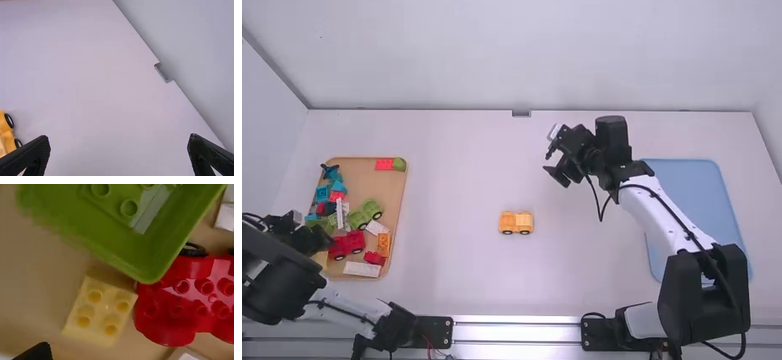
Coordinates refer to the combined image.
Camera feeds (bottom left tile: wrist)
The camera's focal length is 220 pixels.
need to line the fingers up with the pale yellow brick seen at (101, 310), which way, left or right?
Left
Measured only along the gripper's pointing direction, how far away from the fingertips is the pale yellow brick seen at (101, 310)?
About 42 mm
